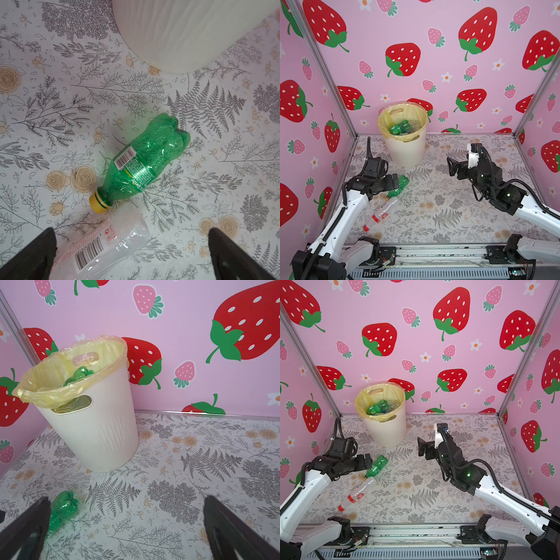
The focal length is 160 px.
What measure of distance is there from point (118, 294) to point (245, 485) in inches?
23.19

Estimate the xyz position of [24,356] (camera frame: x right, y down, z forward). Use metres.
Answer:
(-0.514, -0.267, 0.655)

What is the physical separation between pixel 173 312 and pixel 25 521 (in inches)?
20.52

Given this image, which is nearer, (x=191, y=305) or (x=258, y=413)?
(x=191, y=305)

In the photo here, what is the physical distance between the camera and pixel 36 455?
1.948 ft

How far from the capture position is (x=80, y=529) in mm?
386

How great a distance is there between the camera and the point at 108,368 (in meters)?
0.307

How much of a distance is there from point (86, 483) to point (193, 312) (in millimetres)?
554

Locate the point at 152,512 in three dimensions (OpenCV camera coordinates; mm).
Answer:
(29, 211, 389)

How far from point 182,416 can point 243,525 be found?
546 mm

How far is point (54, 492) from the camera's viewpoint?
0.470 meters

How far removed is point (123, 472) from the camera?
0.481m

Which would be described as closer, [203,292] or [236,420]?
[203,292]

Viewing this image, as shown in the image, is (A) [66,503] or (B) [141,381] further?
(B) [141,381]

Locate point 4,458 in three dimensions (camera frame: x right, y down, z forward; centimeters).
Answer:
(-56.1, 14.8, 61.0)

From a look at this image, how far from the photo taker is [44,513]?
0.279 ft

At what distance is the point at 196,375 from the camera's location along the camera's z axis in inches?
21.30

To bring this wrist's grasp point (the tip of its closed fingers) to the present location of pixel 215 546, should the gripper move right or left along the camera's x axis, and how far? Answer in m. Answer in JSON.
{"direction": "right", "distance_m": 0.048}

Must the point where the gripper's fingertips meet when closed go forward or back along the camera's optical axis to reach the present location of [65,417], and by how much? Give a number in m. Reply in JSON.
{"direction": "forward", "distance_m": 0.231}

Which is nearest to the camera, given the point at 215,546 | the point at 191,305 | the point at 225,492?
the point at 215,546

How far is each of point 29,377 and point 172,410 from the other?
1.652ft

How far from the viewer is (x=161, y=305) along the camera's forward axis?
0.445m

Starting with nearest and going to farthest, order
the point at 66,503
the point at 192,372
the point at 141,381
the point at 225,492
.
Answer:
the point at 66,503
the point at 225,492
the point at 192,372
the point at 141,381

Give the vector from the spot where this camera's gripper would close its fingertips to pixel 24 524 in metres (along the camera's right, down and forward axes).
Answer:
(-0.044, -0.003, -0.026)

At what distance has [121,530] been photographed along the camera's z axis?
372mm

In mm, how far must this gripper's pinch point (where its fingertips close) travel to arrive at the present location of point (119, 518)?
350

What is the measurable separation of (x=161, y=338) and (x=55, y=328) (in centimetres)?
41.0
